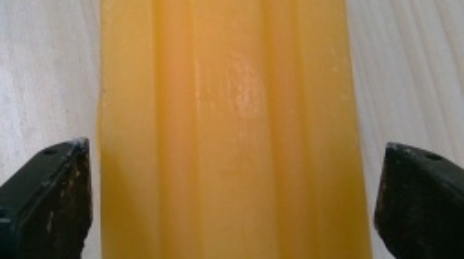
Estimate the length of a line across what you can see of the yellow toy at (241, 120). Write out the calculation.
Actual span ≈ 7.3 cm
Edge pixels: (96, 127), (357, 116)
Span in the image = √((357 - 96)² + (127 - 116)²) = 261 px
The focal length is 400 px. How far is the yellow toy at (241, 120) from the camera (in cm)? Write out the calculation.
Depth = focal length · actual span / span in the image = 400 · 7.3 / 261 = 11.2 cm
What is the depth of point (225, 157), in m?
0.106
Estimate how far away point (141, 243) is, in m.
0.103
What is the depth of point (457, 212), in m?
0.071
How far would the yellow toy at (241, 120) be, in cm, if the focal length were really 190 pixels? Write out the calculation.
Depth = focal length · actual span / span in the image = 190 · 7.3 / 261 = 5.3 cm
